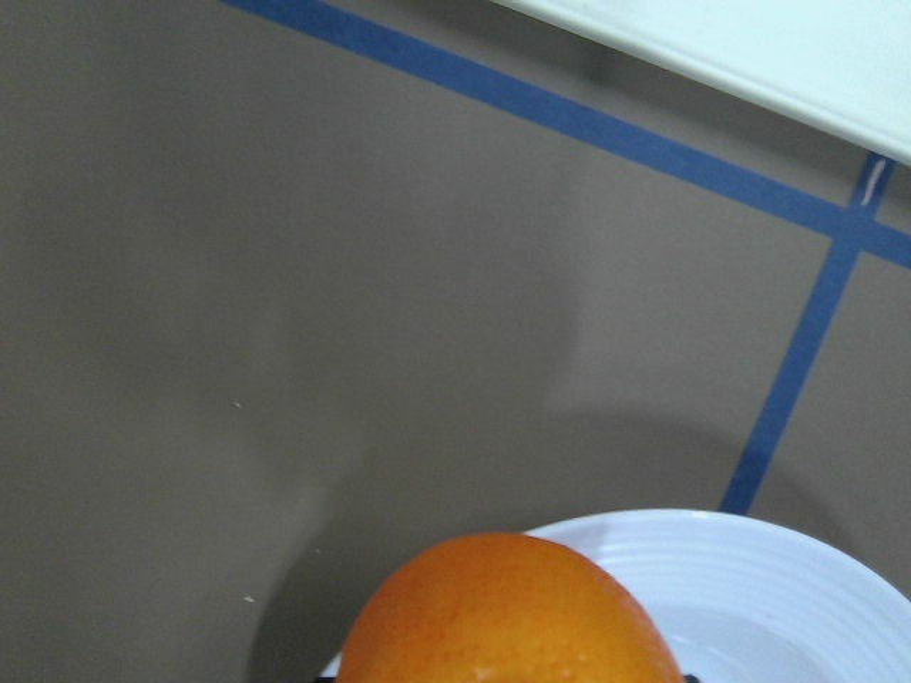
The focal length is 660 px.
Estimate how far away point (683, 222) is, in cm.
20.2
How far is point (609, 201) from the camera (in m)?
0.200
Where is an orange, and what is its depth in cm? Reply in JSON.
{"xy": [494, 608], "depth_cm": 12.3}
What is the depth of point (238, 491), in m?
0.202
